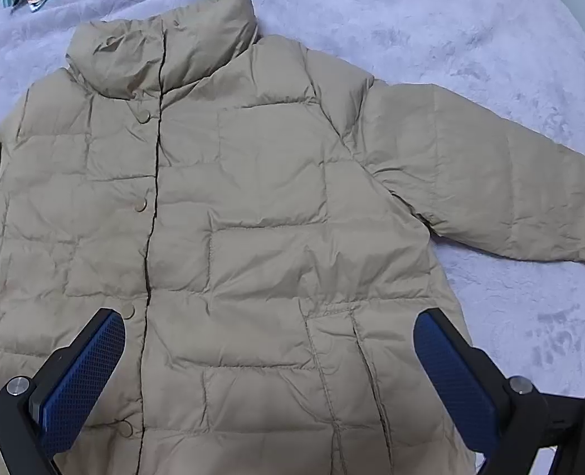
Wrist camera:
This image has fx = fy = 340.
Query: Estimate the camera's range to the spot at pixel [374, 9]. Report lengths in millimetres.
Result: about 416 millimeters
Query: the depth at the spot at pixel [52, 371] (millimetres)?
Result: about 73 millimeters
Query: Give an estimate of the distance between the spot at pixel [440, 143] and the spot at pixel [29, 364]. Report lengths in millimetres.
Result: about 480 millimeters
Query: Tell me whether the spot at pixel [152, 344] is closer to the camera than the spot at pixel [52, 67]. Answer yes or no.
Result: yes
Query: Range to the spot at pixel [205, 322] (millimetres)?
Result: about 280 millimeters
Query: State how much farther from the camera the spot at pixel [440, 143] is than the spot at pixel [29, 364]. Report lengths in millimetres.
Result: about 86 millimeters
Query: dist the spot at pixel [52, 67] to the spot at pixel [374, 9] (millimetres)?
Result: about 485 millimeters
